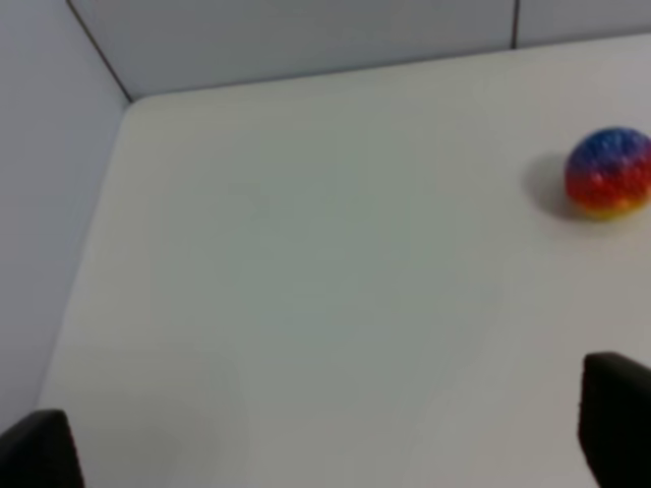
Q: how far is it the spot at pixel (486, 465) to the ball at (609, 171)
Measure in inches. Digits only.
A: 9.2
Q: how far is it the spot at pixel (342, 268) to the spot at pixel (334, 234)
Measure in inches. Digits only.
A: 1.5
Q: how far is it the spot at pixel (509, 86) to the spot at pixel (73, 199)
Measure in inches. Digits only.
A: 17.3
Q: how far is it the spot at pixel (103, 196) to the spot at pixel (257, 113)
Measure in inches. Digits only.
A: 7.1
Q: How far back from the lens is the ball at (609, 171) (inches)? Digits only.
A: 18.4
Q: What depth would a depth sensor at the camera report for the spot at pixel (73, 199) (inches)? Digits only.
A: 23.6
